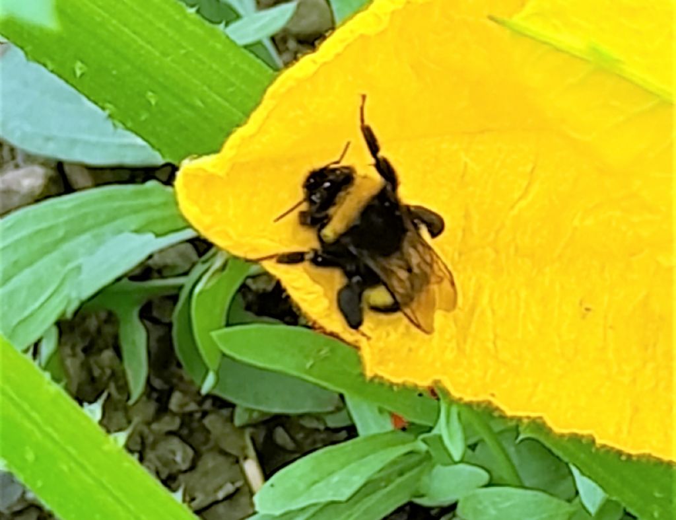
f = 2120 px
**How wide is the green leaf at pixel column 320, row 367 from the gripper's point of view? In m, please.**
0.005

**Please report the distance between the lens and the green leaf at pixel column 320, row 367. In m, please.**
0.214

